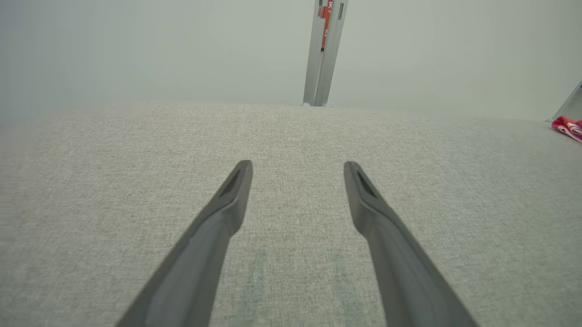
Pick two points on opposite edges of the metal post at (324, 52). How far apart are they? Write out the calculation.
Actual size ~ 7.7 cm
Endpoints: (309, 50), (337, 54)
Size in the image = sqrt((337 - 309)**2 + (54 - 50)**2) = 28 px
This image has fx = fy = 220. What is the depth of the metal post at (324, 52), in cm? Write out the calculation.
Distance from the camera = focal length * actual size / size in the image = 220 * 7.7 / 28 = 60.5 cm
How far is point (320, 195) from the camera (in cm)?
18.4
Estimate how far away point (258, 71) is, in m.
0.598
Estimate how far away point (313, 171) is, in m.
0.207
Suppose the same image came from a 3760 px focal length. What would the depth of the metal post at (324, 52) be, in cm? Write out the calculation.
Distance from the camera = focal length * actual size / size in the image = 3760 * 7.7 / 28 = 1034.0 cm
